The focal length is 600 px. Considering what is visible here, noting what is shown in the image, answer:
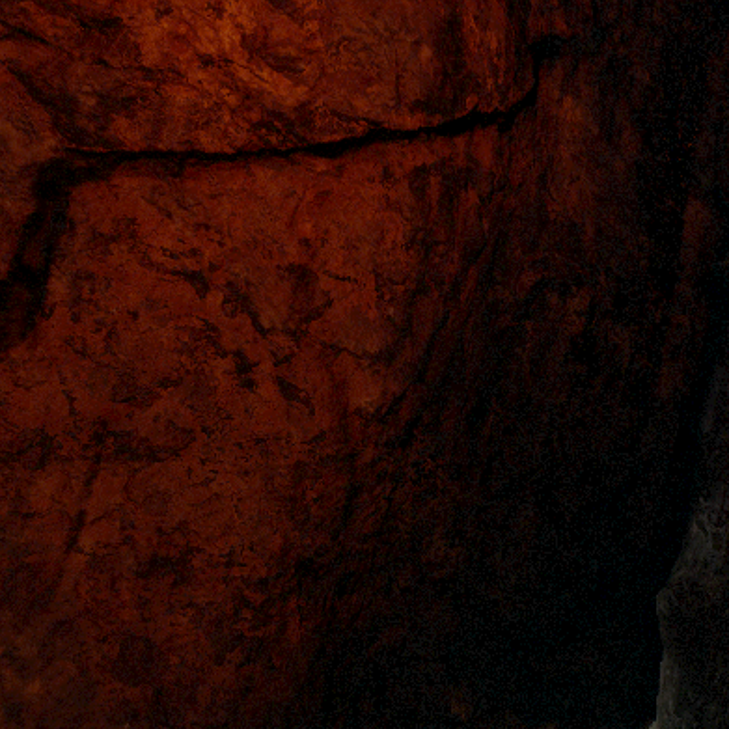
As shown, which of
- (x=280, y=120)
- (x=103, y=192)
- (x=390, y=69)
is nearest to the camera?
(x=103, y=192)

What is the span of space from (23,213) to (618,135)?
2.25 metres

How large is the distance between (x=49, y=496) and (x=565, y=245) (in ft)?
6.35

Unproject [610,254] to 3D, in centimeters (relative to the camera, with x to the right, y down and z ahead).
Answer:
(100, -45, 242)

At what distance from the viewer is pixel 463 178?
5.76 ft

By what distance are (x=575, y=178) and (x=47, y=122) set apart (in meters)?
1.84

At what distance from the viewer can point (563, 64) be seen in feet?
7.45

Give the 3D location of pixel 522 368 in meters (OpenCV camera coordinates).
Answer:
(0.60, 0.01, 2.25)

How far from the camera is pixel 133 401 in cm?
134

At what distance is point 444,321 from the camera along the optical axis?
5.85ft

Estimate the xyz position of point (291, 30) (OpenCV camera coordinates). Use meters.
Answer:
(-0.18, -0.84, 1.49)

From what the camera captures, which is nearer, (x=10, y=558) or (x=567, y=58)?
(x=10, y=558)

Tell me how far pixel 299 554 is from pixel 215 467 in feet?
0.99

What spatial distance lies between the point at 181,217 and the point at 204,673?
1.01 meters

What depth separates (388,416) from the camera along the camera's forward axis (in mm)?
1648

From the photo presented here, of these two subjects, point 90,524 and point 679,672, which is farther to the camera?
point 679,672

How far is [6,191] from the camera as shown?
4.20 ft

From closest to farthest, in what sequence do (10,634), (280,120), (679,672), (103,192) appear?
(10,634) < (103,192) < (280,120) < (679,672)

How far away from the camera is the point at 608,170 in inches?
96.3

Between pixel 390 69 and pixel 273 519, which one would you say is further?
pixel 390 69

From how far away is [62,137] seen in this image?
4.29ft

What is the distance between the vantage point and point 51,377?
129 centimetres

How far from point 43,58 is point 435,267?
106 centimetres
